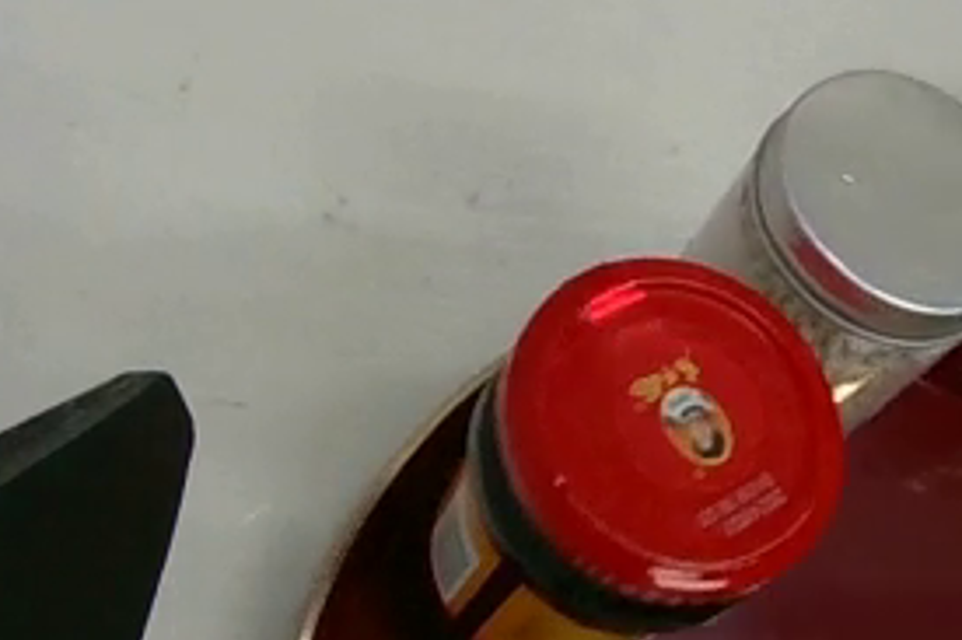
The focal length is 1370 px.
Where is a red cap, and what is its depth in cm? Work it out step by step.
Location: (666, 407)
Edge pixels: (543, 306), (795, 559)
Span in pixels = sqrt((795 - 543)^2 + (559 - 306)^2) = 357 px
Actual span ≈ 6.4 cm
Distance from the camera = focal length * actual span / span in pixels = 1370 * 6.4 / 357 = 24.6 cm
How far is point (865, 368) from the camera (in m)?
0.28
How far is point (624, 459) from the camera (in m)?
0.24
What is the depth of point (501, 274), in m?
0.41
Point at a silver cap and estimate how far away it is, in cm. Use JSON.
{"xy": [893, 197], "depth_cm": 27.1}
